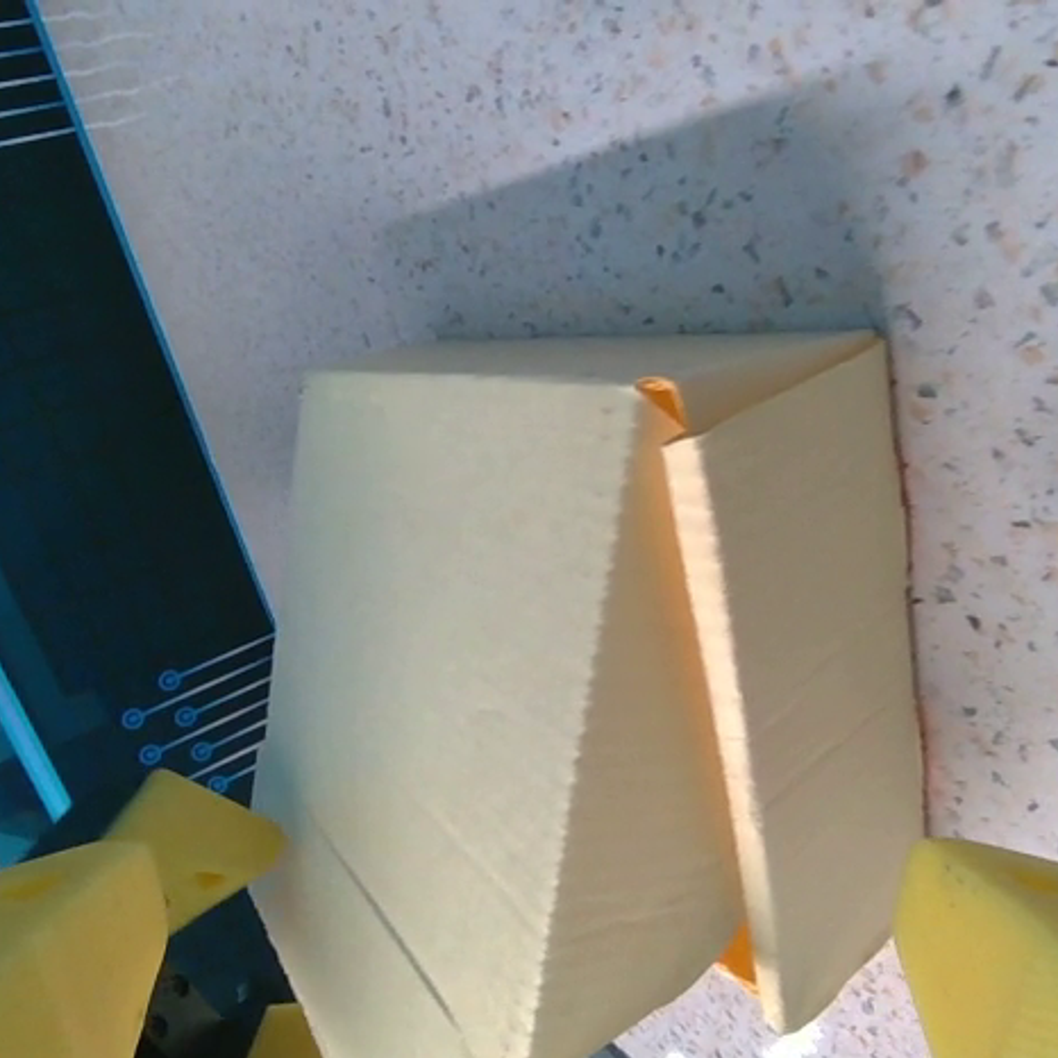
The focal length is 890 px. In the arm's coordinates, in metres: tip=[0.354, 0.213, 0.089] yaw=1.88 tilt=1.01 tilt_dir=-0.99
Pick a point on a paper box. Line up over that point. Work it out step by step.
Paper box: at (593, 657)
Spot straight below the gripper: (992, 596)
Offset right in the image ≈ -0.020 m
Offset up in the image ≈ 0.004 m
Image right, in the arm's axes = (cos(yaw), sin(yaw)) = (cos(1.88), sin(1.88)) = (-0.304, 0.953)
Image up, in the arm's axes = (-sin(yaw), cos(yaw)) = (-0.953, -0.304)
Move = offset right × image right + offset up × image up = -0.020 × (-0.304, 0.953) + 0.004 × (-0.953, -0.304) = (0.002, -0.020) m
Goal = tip + move = (0.354, 0.213) + (0.002, -0.020) = (0.356, 0.193) m
Length of the move = √(0.002² + (-0.020)²) = 0.02010 m
Already lined up (within 0.02 m)? 0.02010 ≥ 0.02, so no
